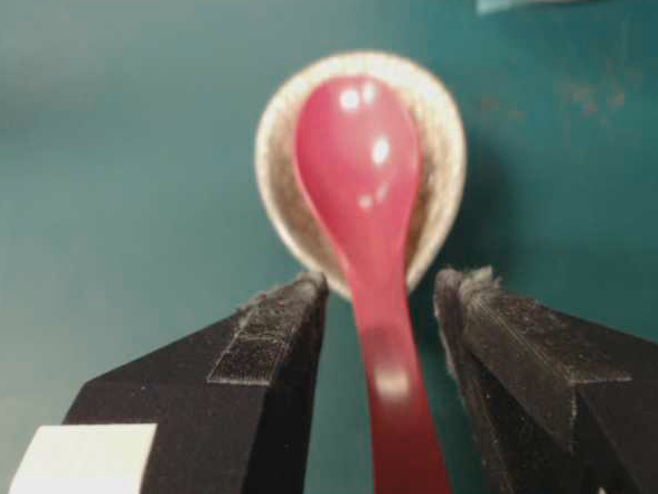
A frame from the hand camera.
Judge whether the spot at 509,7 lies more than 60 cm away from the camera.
No.
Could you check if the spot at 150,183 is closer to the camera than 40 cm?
Yes.
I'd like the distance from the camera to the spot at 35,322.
24.0 cm.
